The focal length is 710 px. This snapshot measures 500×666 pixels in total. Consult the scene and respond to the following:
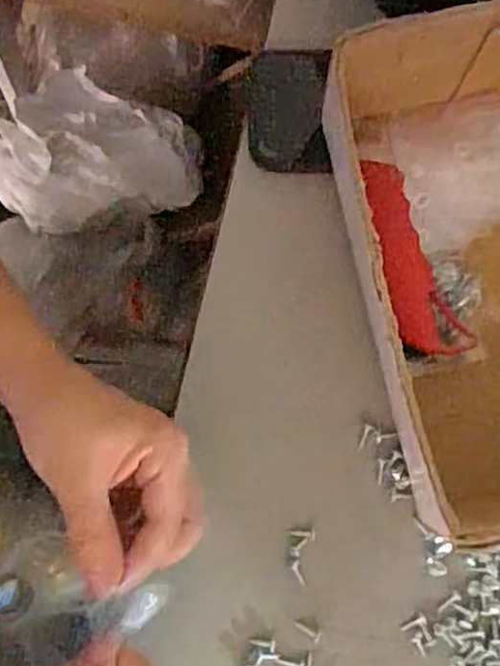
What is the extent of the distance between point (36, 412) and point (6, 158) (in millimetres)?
531

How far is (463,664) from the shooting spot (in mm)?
390

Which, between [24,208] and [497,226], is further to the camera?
[24,208]

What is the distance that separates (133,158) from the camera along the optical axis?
0.77 m

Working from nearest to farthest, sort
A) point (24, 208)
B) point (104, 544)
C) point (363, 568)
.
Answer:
point (104, 544) → point (363, 568) → point (24, 208)

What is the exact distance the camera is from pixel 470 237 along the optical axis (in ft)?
1.41

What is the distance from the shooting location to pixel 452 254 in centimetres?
42.6

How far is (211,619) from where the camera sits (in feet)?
1.27

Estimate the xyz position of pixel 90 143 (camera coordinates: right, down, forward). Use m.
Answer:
(-0.175, -0.207, 0.755)

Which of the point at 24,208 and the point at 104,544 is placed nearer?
the point at 104,544

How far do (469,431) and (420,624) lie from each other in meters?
0.11

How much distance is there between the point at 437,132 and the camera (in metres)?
0.44

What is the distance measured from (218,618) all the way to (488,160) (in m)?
0.31

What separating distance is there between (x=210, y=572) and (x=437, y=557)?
12.5 cm

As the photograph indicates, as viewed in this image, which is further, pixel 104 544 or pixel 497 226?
pixel 497 226

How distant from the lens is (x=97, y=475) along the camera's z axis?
326mm

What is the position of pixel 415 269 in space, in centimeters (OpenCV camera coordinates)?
(9.4, -3.7, 41.4)

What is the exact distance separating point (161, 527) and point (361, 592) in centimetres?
13.5

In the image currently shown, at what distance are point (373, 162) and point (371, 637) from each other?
26.9 cm

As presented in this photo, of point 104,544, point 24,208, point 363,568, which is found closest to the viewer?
point 104,544

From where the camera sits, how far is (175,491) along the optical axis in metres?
0.33

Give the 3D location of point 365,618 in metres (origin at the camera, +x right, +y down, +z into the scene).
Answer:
(0.061, 0.154, 0.396)

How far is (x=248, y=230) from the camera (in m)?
0.45
